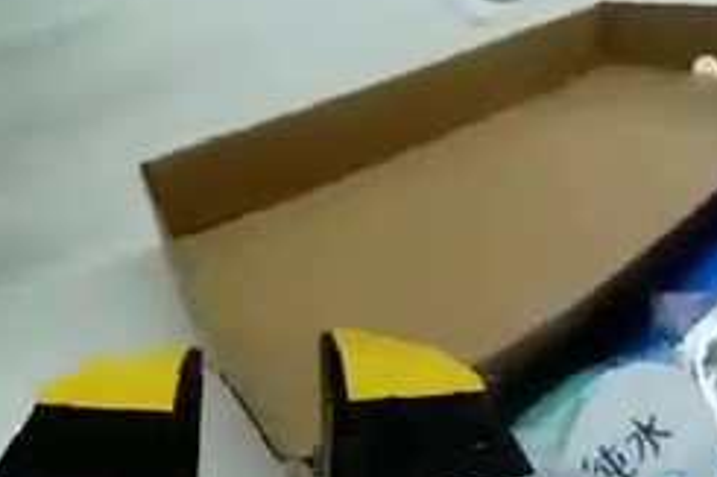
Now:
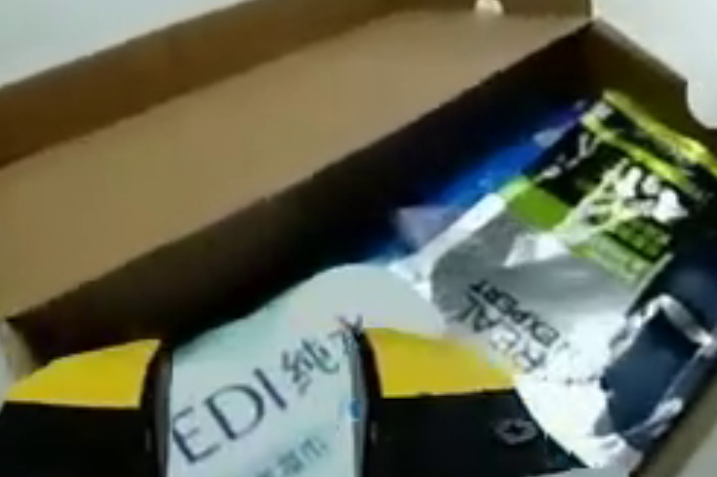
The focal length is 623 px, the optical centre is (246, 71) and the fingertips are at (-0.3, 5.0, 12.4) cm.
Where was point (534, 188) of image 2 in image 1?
out of view
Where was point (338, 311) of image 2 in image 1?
[629, 414]
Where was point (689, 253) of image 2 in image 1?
out of view
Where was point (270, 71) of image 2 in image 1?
[487, 129]
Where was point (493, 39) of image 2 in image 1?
out of view
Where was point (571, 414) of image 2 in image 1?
out of view
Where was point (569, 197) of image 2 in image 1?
out of view
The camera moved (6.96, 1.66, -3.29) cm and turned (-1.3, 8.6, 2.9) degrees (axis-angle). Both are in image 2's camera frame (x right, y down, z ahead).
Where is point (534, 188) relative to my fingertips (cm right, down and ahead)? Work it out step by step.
Match in image 1: out of view, so can't triangulate
Depth by eye ≈ 23.7 cm
Right of the camera ≈ 12.0 cm
Down from the camera ≈ 4.9 cm
Offset = (right, down, depth) - fingertips = (12.0, 4.9, 23.7) - (-0.3, 5.0, 12.4) = (12.3, -0.1, 11.3) cm
Between the fingers? no
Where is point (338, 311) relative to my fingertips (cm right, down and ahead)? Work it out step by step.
Match in image 1: (629, 414)
Lens distortion: too large to triangulate
Depth by eye ≈ 19.4 cm
Right of the camera ≈ 3.0 cm
Down from the camera ≈ 8.0 cm
Offset = (right, down, depth) - fingertips = (3.0, 8.0, 19.4) - (-0.3, 5.0, 12.4) = (3.3, 3.0, 7.0) cm
Between the fingers? no
